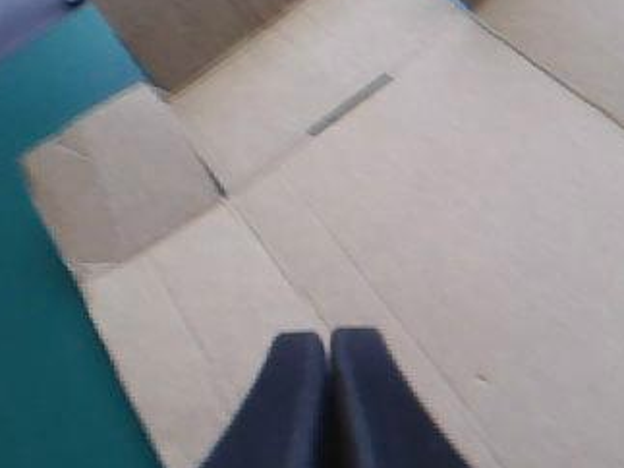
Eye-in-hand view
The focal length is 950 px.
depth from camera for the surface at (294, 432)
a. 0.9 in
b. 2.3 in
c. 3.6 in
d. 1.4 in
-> c.
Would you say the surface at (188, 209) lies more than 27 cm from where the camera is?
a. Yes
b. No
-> a.
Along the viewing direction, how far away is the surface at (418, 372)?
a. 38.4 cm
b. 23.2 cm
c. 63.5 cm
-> a.
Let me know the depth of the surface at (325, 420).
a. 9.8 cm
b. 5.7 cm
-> a.
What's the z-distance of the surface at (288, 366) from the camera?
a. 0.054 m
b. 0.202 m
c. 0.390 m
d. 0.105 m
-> d.
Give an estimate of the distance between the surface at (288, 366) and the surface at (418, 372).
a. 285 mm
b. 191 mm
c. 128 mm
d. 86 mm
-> a.
